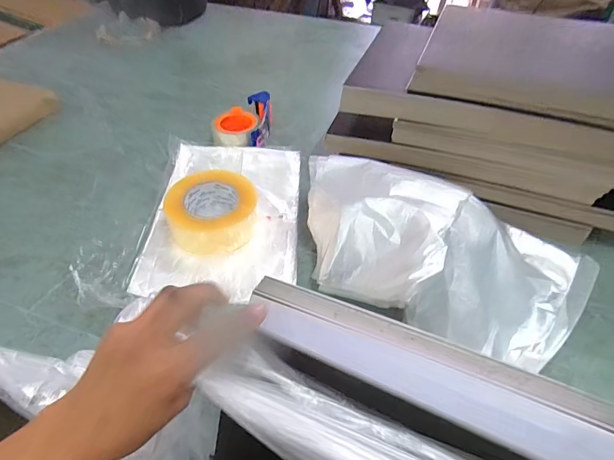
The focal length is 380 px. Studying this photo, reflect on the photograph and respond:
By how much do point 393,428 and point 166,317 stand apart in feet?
0.481

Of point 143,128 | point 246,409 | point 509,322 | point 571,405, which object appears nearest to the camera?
point 246,409

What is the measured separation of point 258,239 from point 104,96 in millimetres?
613

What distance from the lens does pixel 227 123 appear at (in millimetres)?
728

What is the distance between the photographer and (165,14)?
3.876 feet

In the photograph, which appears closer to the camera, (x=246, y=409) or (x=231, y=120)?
(x=246, y=409)

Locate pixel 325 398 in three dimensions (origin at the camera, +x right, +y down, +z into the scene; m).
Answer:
(0.010, 0.103, 0.235)

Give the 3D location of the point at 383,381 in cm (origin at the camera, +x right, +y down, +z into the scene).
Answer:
(4.9, 10.0, 25.5)

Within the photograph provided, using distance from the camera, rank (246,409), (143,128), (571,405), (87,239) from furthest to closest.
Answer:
1. (143,128)
2. (87,239)
3. (571,405)
4. (246,409)

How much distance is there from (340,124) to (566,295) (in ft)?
1.263

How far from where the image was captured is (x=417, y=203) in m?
0.438

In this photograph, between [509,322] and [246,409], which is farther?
[509,322]

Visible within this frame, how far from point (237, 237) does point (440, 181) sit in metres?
0.279

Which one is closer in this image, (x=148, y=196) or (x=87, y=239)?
(x=87, y=239)

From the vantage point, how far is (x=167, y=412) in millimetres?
224

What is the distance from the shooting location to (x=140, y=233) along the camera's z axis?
55.8cm

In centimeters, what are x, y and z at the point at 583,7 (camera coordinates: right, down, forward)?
(93.6, -75.8, 142.3)

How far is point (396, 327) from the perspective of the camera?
29.6cm

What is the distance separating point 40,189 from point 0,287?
0.742 ft

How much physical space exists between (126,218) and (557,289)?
24.16 inches

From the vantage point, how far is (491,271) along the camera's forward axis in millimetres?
452

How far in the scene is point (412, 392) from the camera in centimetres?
25.3

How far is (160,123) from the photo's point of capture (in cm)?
83.8
